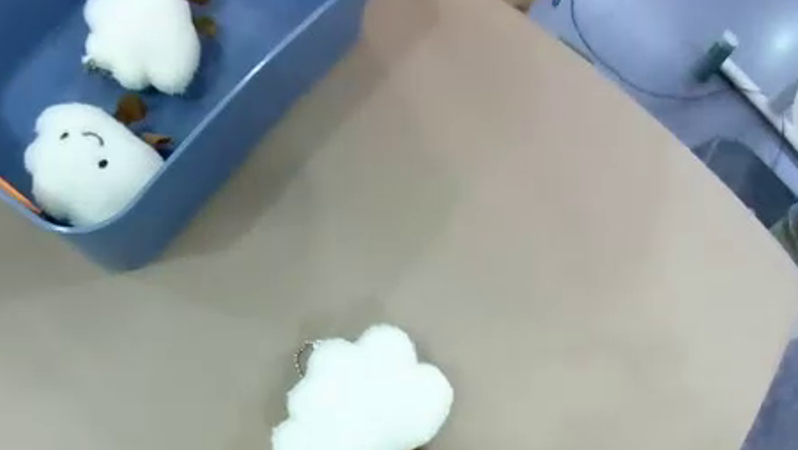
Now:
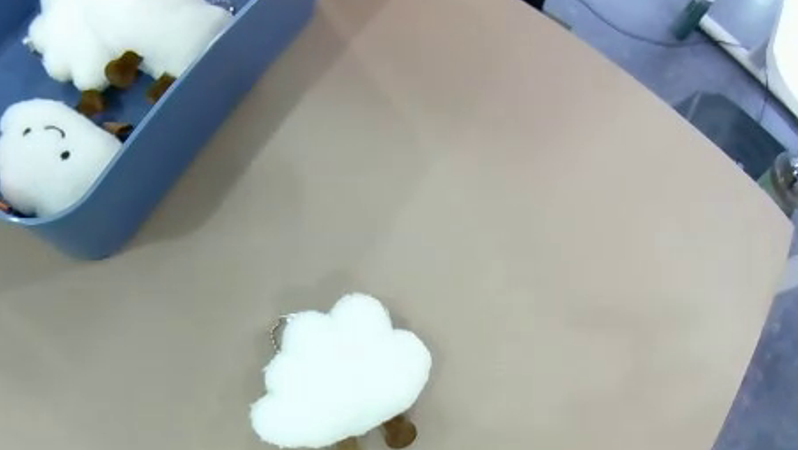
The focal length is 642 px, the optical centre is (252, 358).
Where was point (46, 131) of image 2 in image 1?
[85, 138]
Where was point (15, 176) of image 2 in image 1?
[50, 180]
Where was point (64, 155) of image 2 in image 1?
[102, 163]
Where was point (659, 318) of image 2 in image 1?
[673, 366]
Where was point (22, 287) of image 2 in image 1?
[46, 292]
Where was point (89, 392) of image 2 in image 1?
[109, 403]
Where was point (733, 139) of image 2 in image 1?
[749, 186]
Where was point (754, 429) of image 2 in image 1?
out of view
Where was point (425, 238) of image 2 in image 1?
[453, 273]
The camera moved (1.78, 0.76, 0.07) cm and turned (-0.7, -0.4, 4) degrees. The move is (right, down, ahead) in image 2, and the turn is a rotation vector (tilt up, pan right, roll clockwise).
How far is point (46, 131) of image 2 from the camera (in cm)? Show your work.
Same point in image 1: (85, 138)
Lens distortion: too large to triangulate
Depth ≈ 35.2 cm
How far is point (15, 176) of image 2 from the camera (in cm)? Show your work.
Same point in image 1: (50, 180)
Lens distortion: too large to triangulate
Depth ≈ 35.2 cm
